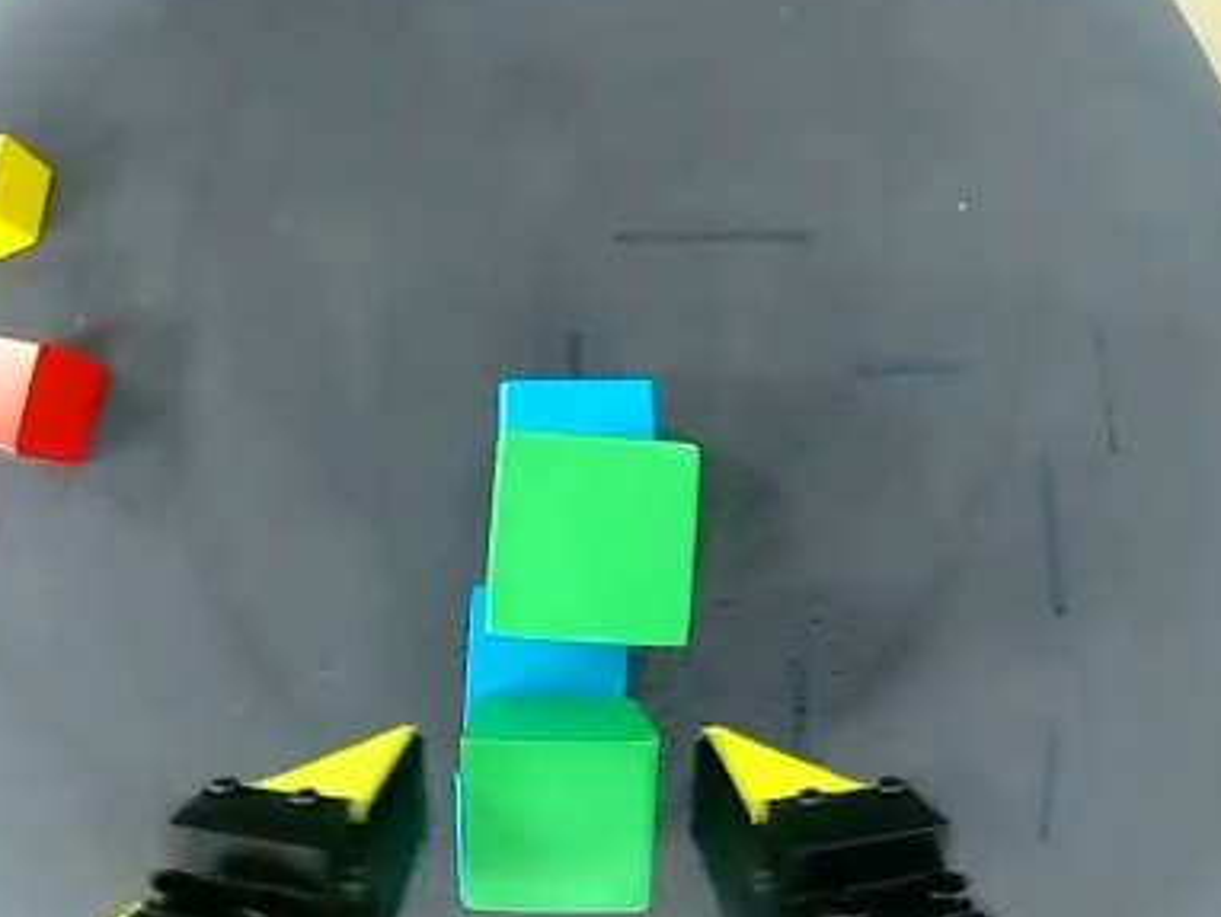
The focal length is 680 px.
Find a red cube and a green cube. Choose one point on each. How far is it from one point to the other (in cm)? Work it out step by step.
Red cube: at (33, 391), depth ≈ 12.7 cm
Green cube: at (596, 516), depth ≈ 9.6 cm
Gap in the image plane ≈ 14.4 cm
Depth gap = 12.7 − 9.6 = 3.1 cm
Straight-line distance = √(gap in the image plane² + depth gap²) = √(14.4² + 3.1²) = 14.7 cm
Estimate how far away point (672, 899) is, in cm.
14.6
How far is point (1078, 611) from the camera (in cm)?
15.2
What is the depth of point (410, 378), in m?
0.156
